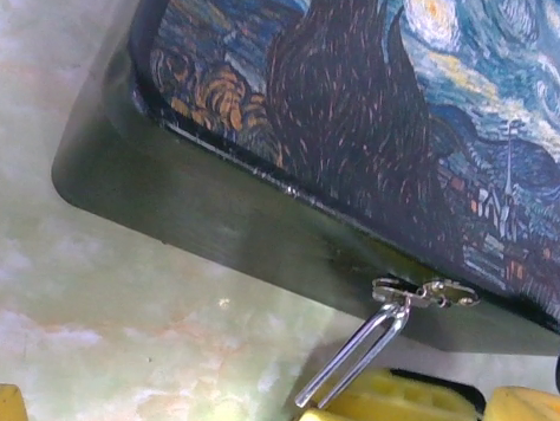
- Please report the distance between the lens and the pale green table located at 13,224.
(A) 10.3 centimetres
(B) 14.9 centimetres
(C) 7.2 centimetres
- B
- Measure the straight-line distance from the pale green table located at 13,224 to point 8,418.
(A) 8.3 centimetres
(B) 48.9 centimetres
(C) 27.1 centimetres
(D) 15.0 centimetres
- A
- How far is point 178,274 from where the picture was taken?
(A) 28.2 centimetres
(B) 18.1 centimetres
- B
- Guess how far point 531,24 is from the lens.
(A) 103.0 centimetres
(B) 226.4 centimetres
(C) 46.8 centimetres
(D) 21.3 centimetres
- D
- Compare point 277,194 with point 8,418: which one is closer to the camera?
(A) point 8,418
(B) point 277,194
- A
